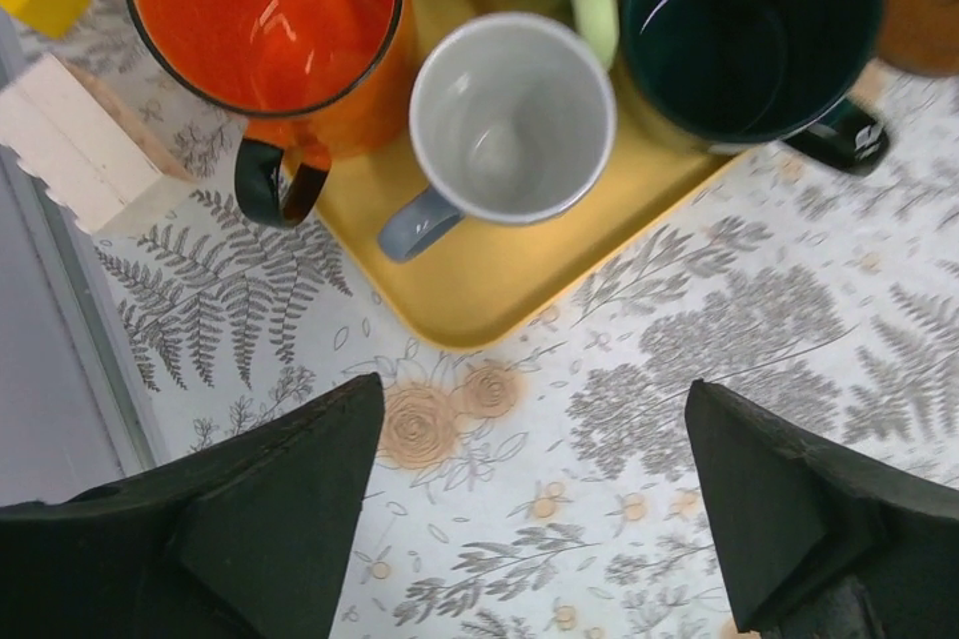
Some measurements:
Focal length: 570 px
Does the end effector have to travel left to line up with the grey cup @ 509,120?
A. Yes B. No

A

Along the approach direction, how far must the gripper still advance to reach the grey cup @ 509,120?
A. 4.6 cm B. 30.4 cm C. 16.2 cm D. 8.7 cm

C

